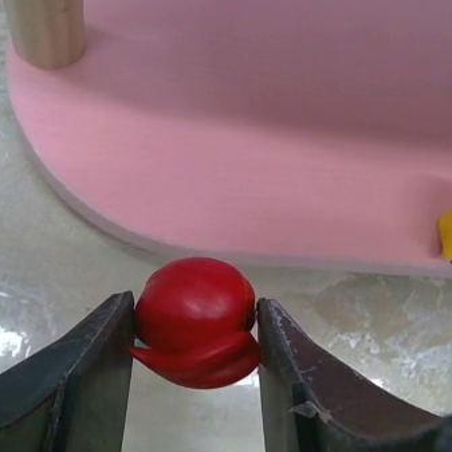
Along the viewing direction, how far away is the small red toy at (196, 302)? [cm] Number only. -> 12.8
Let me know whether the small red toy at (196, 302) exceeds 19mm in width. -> yes
